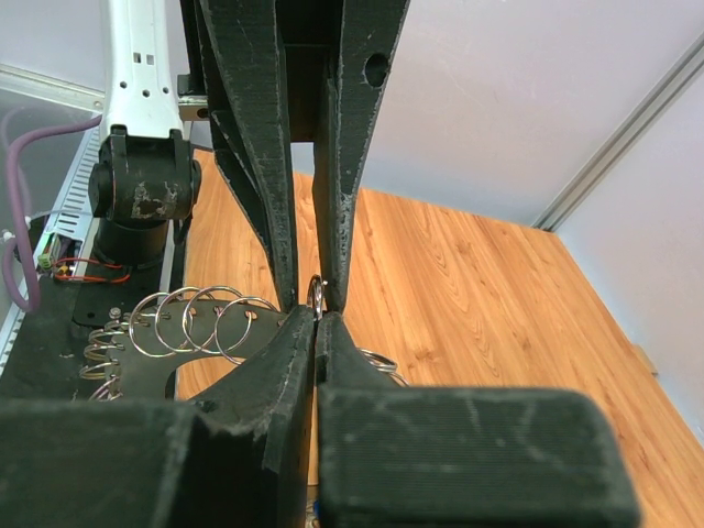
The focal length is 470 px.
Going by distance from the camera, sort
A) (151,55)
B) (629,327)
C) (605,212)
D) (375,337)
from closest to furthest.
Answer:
(151,55)
(375,337)
(629,327)
(605,212)

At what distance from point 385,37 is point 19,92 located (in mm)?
656

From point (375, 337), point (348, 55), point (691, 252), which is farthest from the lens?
point (691, 252)

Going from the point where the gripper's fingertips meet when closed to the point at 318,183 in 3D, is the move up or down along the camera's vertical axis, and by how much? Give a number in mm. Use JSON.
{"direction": "up", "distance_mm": 46}

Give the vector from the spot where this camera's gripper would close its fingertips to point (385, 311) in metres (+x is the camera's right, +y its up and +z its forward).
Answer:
(0.052, -0.042, 0.443)

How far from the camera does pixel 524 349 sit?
65.6 cm

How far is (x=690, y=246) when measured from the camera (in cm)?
73.7

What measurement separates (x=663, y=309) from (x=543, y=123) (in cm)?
35.9

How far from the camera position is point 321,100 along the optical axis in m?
0.16

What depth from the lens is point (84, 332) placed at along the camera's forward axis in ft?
1.33

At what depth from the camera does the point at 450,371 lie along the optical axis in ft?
1.86

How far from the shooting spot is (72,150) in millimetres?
556

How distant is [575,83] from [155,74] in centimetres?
66.9

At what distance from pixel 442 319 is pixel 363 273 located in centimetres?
12.1

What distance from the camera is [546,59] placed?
2.424ft

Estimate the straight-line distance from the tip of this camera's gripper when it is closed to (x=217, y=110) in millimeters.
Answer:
80

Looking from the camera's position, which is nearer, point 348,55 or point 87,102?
point 348,55

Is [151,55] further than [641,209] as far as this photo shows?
No

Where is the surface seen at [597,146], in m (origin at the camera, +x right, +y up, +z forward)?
(0.452, 0.216, 0.878)

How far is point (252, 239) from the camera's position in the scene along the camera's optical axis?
23.03 inches

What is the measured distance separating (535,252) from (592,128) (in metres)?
0.24

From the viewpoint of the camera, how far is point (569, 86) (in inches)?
30.67

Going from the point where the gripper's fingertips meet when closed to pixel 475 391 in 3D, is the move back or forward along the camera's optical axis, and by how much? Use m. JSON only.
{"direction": "back", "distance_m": 0.112}

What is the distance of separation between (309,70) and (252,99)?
0.03 meters

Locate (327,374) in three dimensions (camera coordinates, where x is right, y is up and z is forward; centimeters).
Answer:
(-0.5, -2.2, 9.3)

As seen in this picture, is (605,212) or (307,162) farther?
(605,212)

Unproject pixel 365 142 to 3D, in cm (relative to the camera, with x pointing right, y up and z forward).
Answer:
(0.4, 3.8, 14.6)
